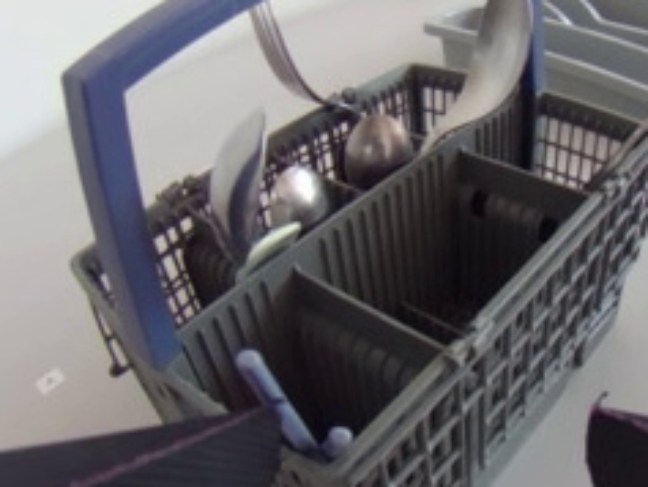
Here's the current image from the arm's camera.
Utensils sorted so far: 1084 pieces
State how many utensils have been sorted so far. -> 1084 pieces
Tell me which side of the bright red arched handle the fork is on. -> The arched handle is blue, not red, and the fork is to the right of its left upright.
Any idea how far the spot at (x=386, y=302) is from the basket located at (x=433, y=280)? Give it in centimeters. -> 3.2 centimeters
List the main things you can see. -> cutlery basket, spoons, fork, light blue plastic item, grey tray, dark gripper fingers
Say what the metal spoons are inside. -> the cutlery basket
